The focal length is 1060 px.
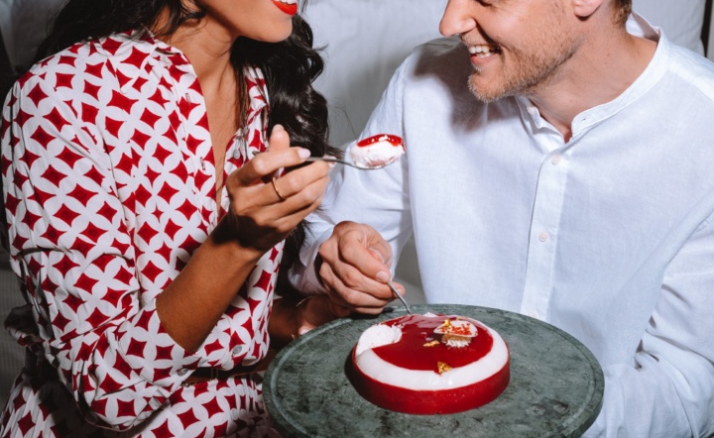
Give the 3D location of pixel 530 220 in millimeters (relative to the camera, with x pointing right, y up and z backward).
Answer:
(254, -2, -1545)

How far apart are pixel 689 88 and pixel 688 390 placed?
0.41 meters

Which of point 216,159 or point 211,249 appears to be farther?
point 216,159

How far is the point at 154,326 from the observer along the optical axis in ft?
3.87

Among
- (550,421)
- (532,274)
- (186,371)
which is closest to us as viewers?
(550,421)

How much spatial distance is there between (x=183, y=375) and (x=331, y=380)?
246 mm

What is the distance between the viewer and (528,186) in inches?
60.6

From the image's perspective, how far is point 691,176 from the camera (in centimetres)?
139

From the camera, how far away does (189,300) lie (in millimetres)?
1158

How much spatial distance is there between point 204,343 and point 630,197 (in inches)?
23.7

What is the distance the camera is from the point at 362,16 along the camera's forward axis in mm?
2441

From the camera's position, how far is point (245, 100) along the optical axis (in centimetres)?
154

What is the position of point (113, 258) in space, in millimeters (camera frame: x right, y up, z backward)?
(-280, -44, -1232)

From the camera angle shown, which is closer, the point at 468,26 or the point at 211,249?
the point at 211,249

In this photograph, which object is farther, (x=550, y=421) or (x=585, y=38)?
(x=585, y=38)

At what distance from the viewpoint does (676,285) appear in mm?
1363

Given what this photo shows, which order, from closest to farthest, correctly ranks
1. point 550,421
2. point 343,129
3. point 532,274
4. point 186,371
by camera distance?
point 550,421 → point 186,371 → point 532,274 → point 343,129

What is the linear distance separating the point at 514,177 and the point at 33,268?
696mm

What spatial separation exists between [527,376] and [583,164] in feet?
1.57

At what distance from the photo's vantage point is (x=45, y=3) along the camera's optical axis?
2449 mm

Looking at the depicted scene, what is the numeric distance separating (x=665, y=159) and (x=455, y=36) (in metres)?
0.45

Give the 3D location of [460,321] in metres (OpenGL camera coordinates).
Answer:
(0.11, -0.11, -1.14)

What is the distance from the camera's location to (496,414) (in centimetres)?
100
